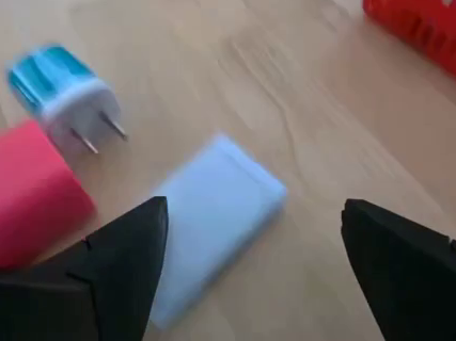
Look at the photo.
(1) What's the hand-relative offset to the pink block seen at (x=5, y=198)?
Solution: 7 cm left; 1 cm up; 1 cm back
